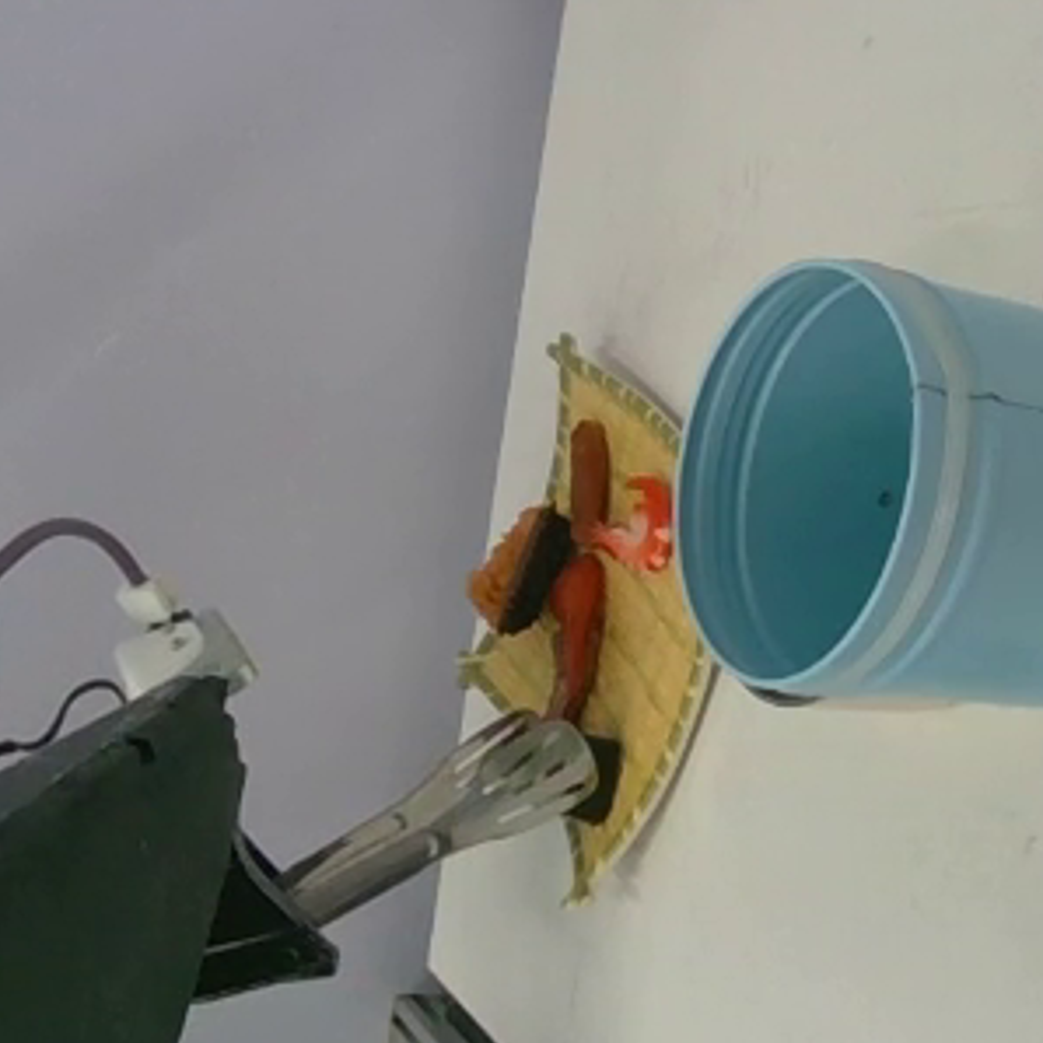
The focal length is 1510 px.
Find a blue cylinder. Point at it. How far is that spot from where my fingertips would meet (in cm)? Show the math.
Where the fingertips would meet: at (670, 710), depth ≈ 14.9 cm
Blue cylinder: at (1016, 498), depth ≈ 33.1 cm
Ahead = object depth - fingertip depth = 33.1 - 14.9 = 18.2 cm
Right of the fingertips ≈ 7.4 cm
Down from the fingertips ≈ -2.4 cm
Straight-line distance = sqrt(ahead^2 + right^2 + down^2) = sqrt(18.2^2 + 7.4^2 + (-2.4)^2) = 19.8 cm
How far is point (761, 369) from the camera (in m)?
0.406
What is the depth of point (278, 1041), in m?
0.975
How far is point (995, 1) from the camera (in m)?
0.559
